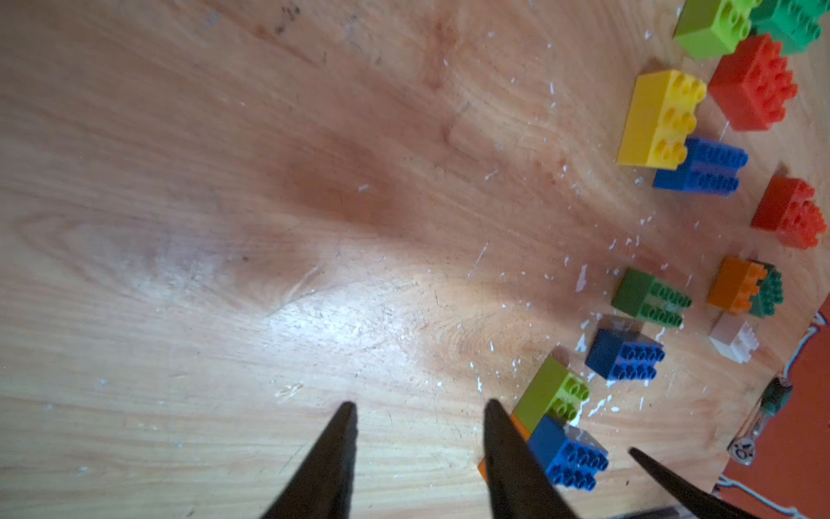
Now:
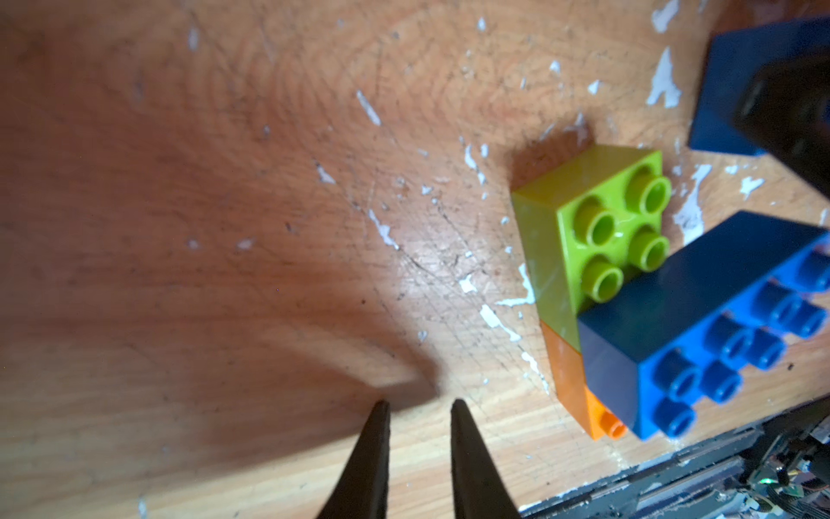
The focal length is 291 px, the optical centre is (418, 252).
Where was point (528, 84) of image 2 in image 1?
[538, 343]
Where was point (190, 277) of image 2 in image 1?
[420, 394]
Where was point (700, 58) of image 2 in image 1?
[594, 338]
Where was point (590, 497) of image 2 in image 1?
out of view
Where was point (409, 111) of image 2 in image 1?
[502, 348]
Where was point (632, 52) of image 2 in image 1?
[572, 335]
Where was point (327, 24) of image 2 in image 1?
[491, 325]
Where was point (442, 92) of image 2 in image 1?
[513, 344]
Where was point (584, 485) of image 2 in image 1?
out of view
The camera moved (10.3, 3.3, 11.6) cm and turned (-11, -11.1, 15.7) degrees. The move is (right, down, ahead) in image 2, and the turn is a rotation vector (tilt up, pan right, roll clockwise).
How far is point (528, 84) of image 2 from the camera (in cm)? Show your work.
In image 1: (538, 343)
Lens distortion: small, but non-square pixels can throw off triangulation
Estimated depth ≈ 7.5 cm
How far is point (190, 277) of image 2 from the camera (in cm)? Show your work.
In image 1: (420, 394)
Lens distortion: small, but non-square pixels can throw off triangulation
Estimated depth ≈ 6.5 cm
